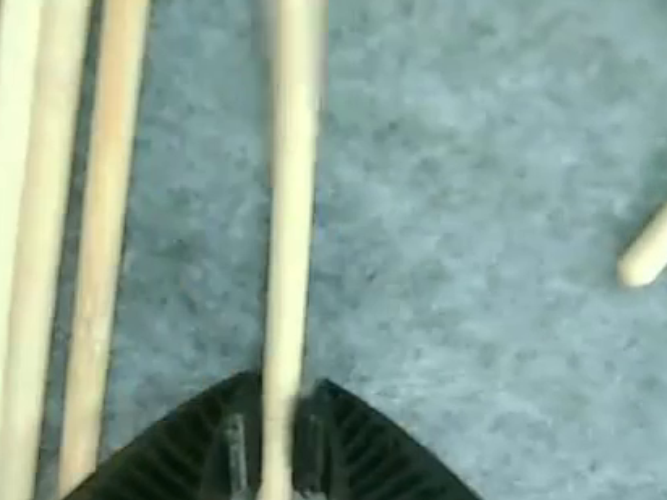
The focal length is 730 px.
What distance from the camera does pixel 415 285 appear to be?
0.390ft

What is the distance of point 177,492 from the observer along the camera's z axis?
0.320ft

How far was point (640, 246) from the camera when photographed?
115 mm

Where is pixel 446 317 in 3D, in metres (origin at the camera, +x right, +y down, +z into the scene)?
(0.019, 0.011, 0.121)

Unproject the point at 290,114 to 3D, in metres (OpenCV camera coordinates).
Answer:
(-0.006, -0.020, 0.109)

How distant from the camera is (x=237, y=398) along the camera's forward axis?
117 millimetres

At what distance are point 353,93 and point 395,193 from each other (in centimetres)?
1.7

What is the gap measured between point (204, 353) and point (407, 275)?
0.121ft

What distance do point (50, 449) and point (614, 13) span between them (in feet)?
0.38

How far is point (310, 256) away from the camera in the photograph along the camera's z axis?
0.383 feet

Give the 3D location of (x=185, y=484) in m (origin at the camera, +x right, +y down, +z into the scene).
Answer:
(-0.020, 0.032, 0.099)

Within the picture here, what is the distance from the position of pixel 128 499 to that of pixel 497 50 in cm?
8.1

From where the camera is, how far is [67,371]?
123 millimetres

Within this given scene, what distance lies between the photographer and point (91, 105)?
0.363 feet

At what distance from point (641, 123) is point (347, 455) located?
0.217ft

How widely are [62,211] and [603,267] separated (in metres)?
0.09

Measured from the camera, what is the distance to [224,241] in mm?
117

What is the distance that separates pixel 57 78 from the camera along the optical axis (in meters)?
0.10
